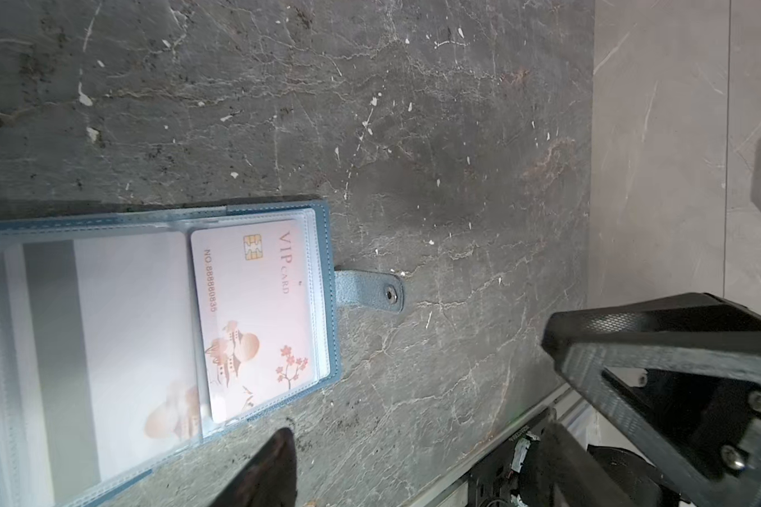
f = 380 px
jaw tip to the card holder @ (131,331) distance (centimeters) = 13.0
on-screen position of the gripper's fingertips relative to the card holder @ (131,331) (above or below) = below
